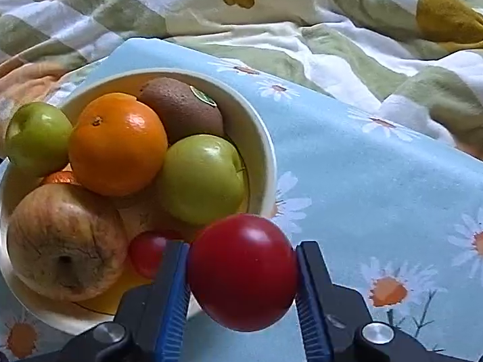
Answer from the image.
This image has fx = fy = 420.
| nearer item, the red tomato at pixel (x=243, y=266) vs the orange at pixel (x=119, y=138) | red tomato |
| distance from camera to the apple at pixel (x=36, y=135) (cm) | 25.2 |
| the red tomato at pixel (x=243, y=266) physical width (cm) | 3.0 |
